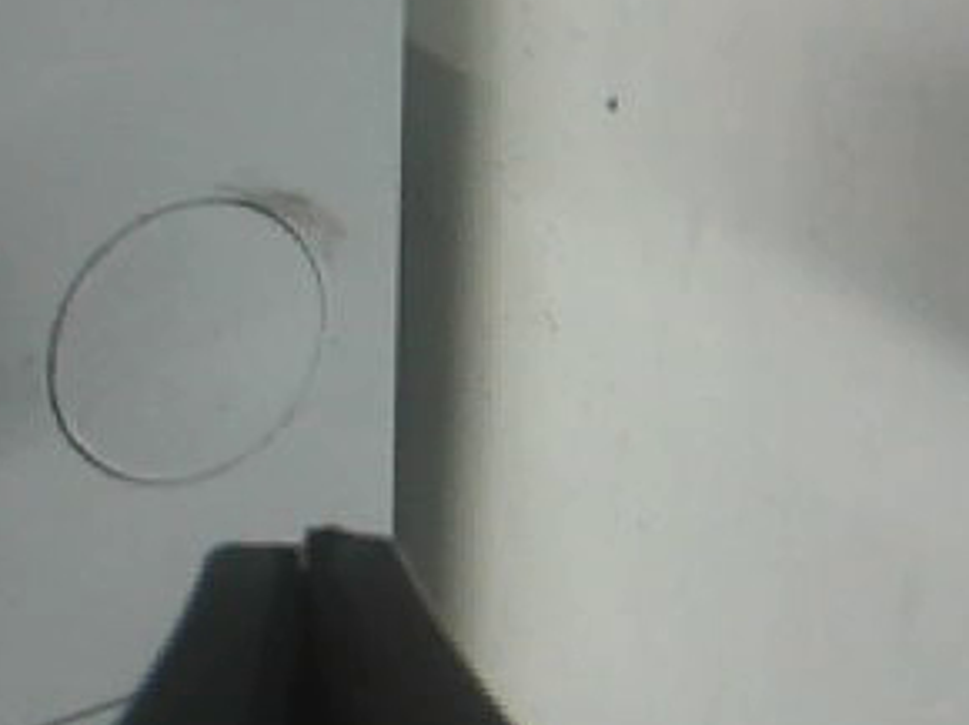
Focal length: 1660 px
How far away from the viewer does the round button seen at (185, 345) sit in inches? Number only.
7.5

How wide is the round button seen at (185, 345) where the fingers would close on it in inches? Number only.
1.4

